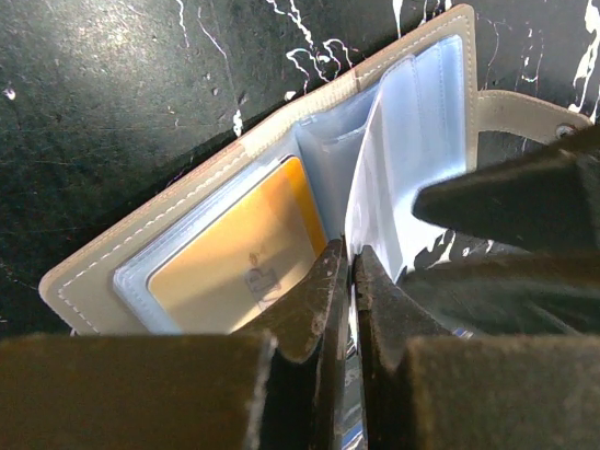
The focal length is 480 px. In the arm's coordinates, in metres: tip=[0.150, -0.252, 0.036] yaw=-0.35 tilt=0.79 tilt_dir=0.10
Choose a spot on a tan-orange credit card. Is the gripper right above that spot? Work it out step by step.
Tan-orange credit card: at (247, 258)
Where the gripper would land: (317, 225)
Error right in the image ≈ -0.027 m
Error up in the image ≈ 0.000 m
Image right, in the arm's axes = (cos(yaw), sin(yaw)) = (cos(-0.35), sin(-0.35)) = (0.939, -0.343)
Image up, in the arm's axes = (-sin(yaw), cos(yaw)) = (0.343, 0.939)
Move = error right × image right + error up × image up = -0.027 × (0.939, -0.343) + 0.000 × (0.343, 0.939) = (-0.025, 0.009) m
Goal = tip + move = (0.150, -0.252) + (-0.025, 0.009) = (0.125, -0.243) m
Distance to move = √((-0.025)² + 0.009²) = 0.027 m
Lined up (within 0.02 m)? 0.027 ≥ 0.02, so no
